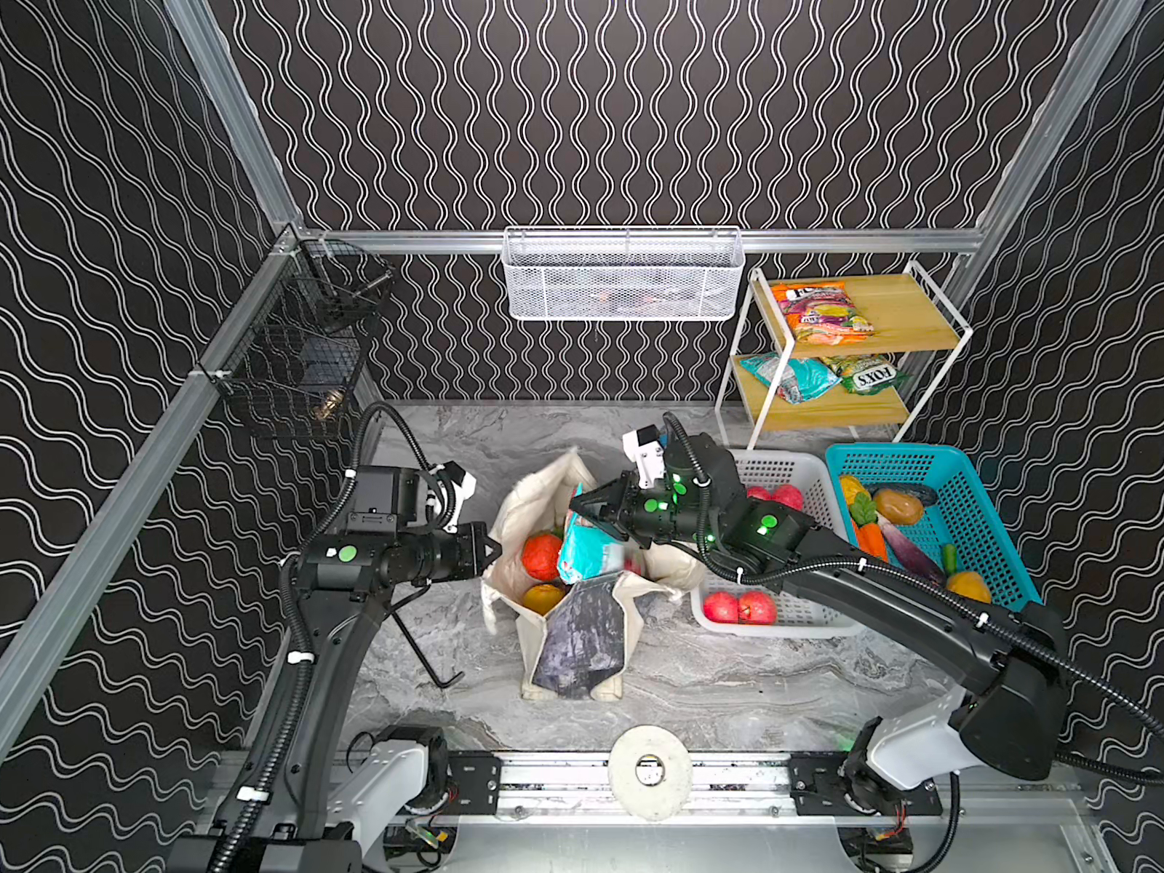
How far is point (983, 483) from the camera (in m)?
0.960
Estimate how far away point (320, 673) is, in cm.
43.7
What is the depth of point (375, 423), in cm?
123.6
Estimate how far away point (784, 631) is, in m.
0.888
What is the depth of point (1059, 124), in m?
0.791
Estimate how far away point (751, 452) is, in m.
1.015
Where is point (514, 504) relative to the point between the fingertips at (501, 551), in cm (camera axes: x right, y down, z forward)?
1.3, -6.1, 2.9
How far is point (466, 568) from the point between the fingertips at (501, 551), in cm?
10.6
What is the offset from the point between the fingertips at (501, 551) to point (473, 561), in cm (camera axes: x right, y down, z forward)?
-1.3, -0.6, -10.9
